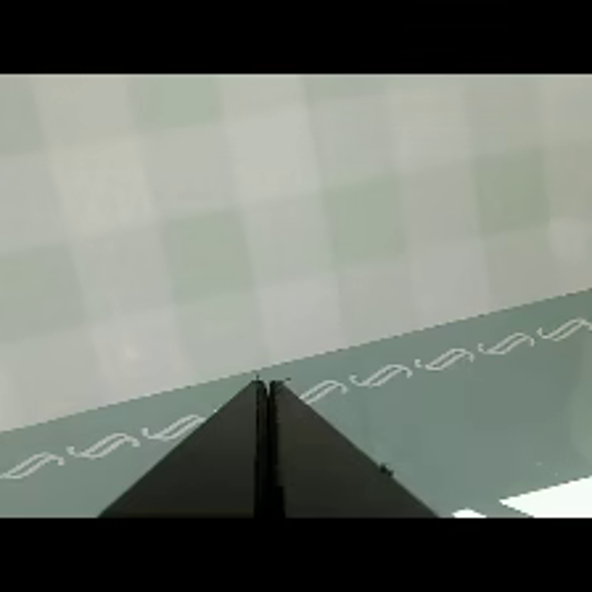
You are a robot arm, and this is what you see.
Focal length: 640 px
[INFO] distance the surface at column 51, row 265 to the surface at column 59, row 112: 6.7 cm.
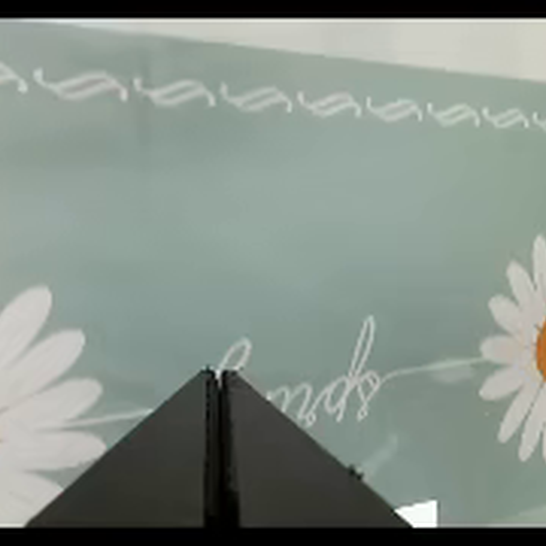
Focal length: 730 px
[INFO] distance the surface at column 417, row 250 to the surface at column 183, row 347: 12.3 cm.
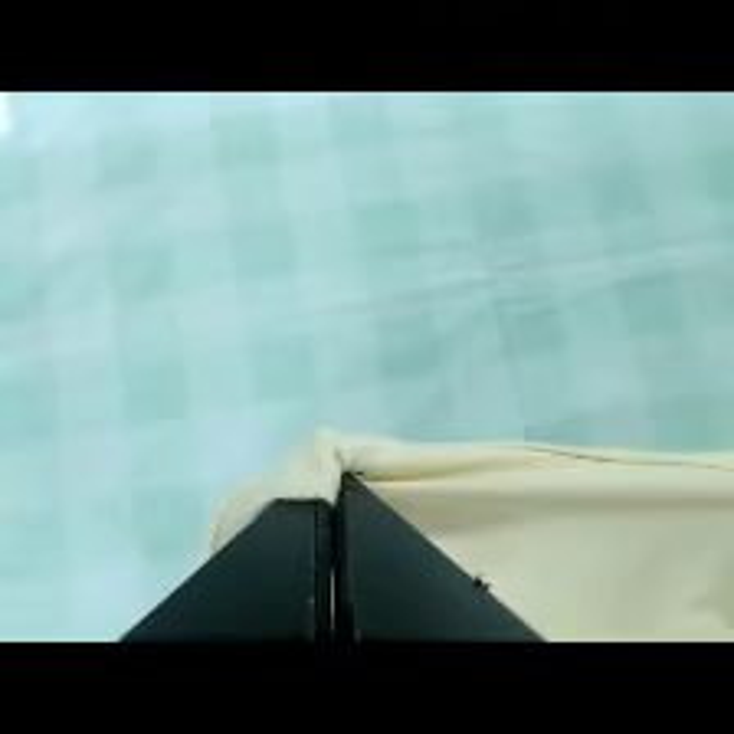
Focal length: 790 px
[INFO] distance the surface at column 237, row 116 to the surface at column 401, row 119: 10.2 cm.
